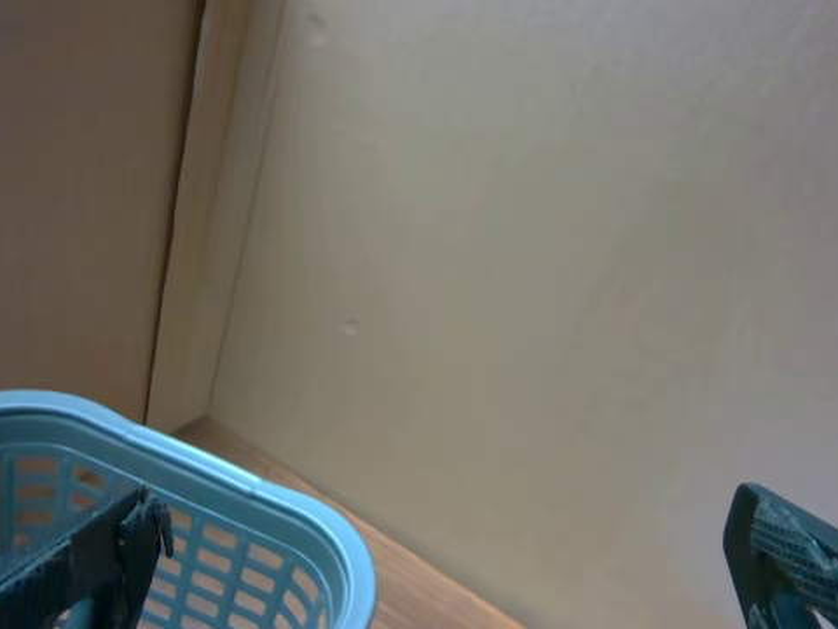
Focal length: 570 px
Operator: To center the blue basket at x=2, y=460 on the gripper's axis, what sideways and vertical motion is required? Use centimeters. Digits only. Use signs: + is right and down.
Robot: [-29.9, 18.3]
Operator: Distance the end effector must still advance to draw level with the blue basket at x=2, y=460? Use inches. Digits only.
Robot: 8.9
